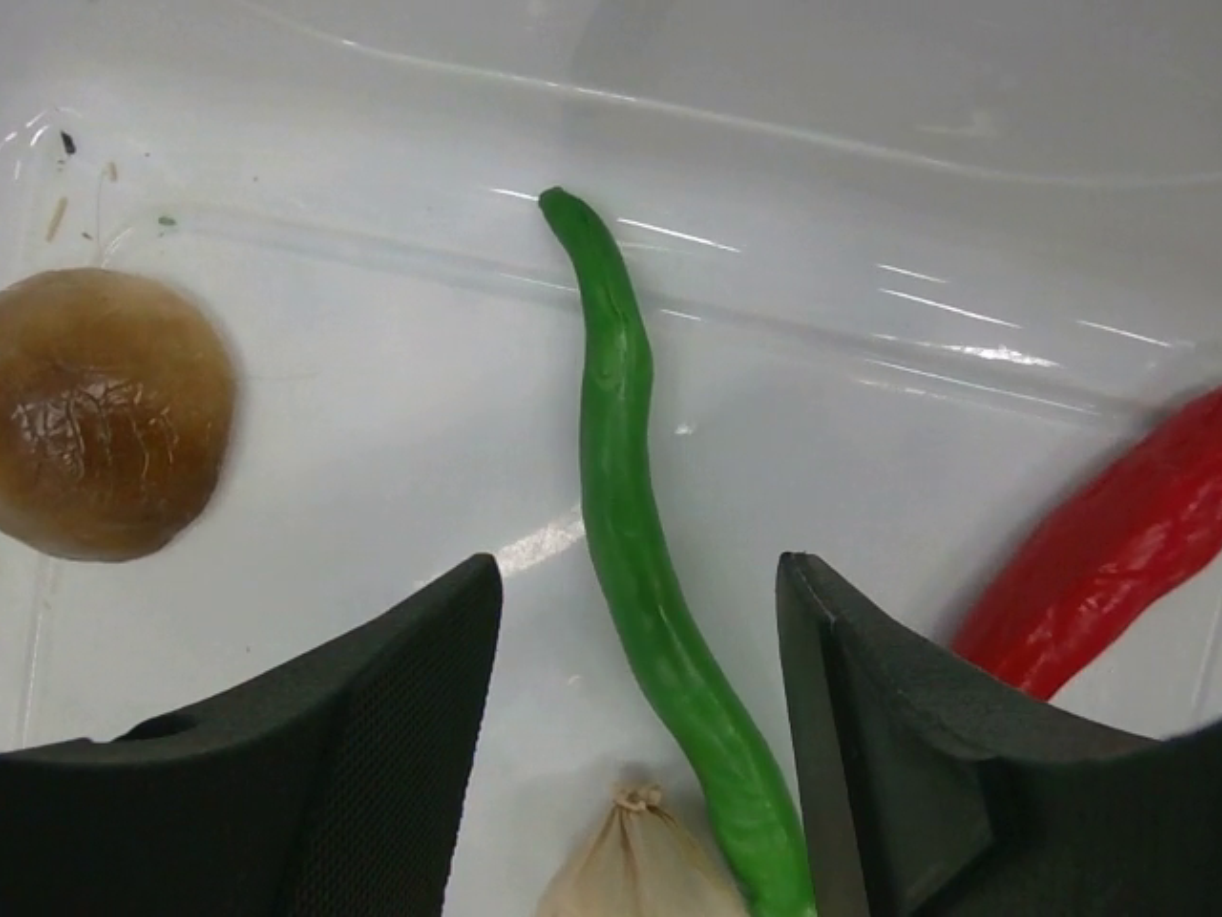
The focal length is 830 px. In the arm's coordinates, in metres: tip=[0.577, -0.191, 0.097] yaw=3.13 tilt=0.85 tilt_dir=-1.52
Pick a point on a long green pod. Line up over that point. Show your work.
Long green pod: at (684, 686)
Going straight down, the gripper lands at: (660, 539)
Error right in the picture ~ 0.005 m
Error up in the picture ~ -0.035 m
Picture right, in the arm's axes = (cos(yaw), sin(yaw)) = (cos(3.13), sin(3.13)) = (-1.000, 0.012)
Picture up, in the arm's axes = (-sin(yaw), cos(yaw)) = (-0.012, -1.000)
Move = error right * picture right + error up * picture up = 0.005 * (-1.000, 0.012) + (-0.035) * (-0.012, -1.000) = (-0.005, 0.035) m
Target = tip + move = (0.577, -0.191) + (-0.005, 0.035) = (0.572, -0.156) m
Length of the move = sqrt((-0.005)**2 + 0.035**2) = 0.035 m
Already lined up (within 0.02 m)? 0.035 >= 0.02, so no
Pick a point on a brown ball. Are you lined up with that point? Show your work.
Brown ball: at (88, 381)
Going straight down, the gripper lands at: (660, 539)
Error right in the picture ~ -0.137 m
Error up in the picture ~ 0.039 m
Picture right, in the arm's axes = (cos(yaw), sin(yaw)) = (cos(3.13), sin(3.13)) = (-1.000, 0.012)
Picture up, in the arm's axes = (-sin(yaw), cos(yaw)) = (-0.012, -1.000)
Move = error right * picture right + error up * picture up = -0.137 * (-1.000, 0.012) + 0.039 * (-0.012, -1.000) = (0.137, -0.041) m
Target = tip + move = (0.577, -0.191) + (0.137, -0.041) = (0.714, -0.232) m
Length of the move = sqrt(0.137**2 + (-0.041)**2) = 0.143 m
Lined up (within 0.02 m)? 0.143 >= 0.02, so no
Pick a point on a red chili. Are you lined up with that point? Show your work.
Red chili: at (1150, 520)
Going straight down, the gripper lands at: (660, 539)
Error right in the picture ~ 0.109 m
Error up in the picture ~ 0.006 m
Picture right, in the arm's axes = (cos(yaw), sin(yaw)) = (cos(3.13), sin(3.13)) = (-1.000, 0.012)
Picture up, in the arm's axes = (-sin(yaw), cos(yaw)) = (-0.012, -1.000)
Move = error right * picture right + error up * picture up = 0.109 * (-1.000, 0.012) + 0.006 * (-0.012, -1.000) = (-0.109, -0.005) m
Target = tip + move = (0.577, -0.191) + (-0.109, -0.005) = (0.468, -0.196) m
Length of the move = sqrt((-0.109)**2 + (-0.005)**2) = 0.109 m
Lined up (within 0.02 m)? 0.109 >= 0.02, so no
